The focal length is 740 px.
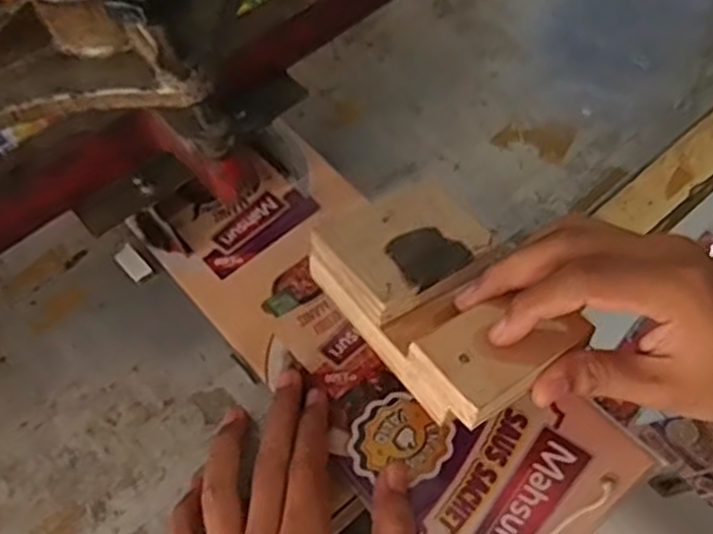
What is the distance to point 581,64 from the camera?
509 millimetres

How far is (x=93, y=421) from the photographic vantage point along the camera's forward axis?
16.96 inches

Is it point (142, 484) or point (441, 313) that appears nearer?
point (441, 313)

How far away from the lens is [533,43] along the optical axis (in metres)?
0.528

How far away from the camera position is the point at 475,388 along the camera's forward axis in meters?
0.308

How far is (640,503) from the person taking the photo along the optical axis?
0.547 meters

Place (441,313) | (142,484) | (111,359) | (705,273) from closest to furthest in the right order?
(705,273) → (441,313) → (142,484) → (111,359)

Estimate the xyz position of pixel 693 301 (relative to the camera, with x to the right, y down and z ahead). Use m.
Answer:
(0.140, 0.014, 0.291)

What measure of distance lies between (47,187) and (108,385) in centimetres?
11.5

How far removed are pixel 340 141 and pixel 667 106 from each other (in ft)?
0.735

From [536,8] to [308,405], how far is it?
1.137 feet

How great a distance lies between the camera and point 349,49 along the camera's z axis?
556 mm

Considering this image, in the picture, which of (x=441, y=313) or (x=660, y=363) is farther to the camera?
(x=441, y=313)

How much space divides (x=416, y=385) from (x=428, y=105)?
0.243 m

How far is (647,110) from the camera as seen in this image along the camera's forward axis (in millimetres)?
485

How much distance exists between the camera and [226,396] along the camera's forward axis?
426 mm

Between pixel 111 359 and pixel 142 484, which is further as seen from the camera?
pixel 111 359

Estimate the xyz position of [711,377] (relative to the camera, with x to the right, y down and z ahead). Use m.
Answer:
(0.157, 0.049, 0.307)

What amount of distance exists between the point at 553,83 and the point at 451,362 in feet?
0.897

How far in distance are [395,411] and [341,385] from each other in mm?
35

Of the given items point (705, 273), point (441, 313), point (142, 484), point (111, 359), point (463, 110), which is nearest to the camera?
point (705, 273)

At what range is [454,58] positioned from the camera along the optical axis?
536mm

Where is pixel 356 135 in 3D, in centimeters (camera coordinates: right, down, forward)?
(0.2, -8.9, 50.9)
